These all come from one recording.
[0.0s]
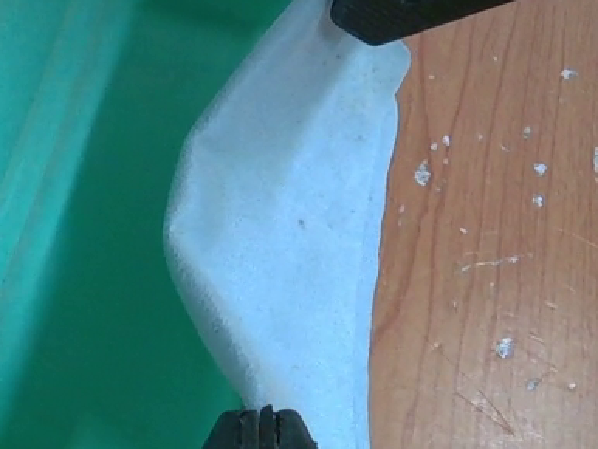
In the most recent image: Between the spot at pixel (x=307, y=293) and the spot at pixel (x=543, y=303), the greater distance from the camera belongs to the spot at pixel (x=543, y=303).
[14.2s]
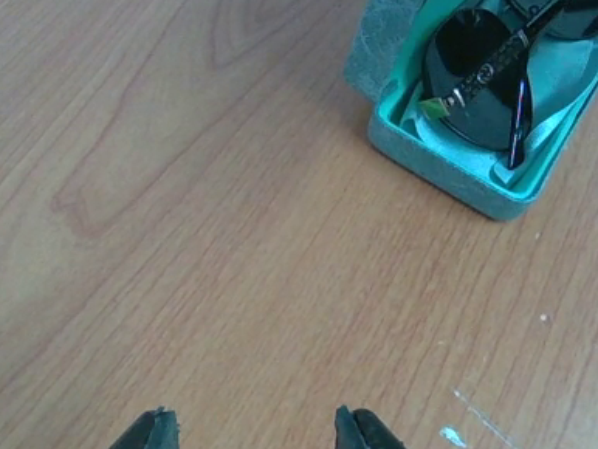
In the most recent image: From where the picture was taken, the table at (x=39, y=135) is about 22.0 centimeters away.
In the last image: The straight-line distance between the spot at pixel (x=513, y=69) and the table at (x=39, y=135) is 17.9 centimeters.
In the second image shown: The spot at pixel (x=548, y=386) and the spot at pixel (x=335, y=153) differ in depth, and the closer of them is the spot at pixel (x=548, y=386).
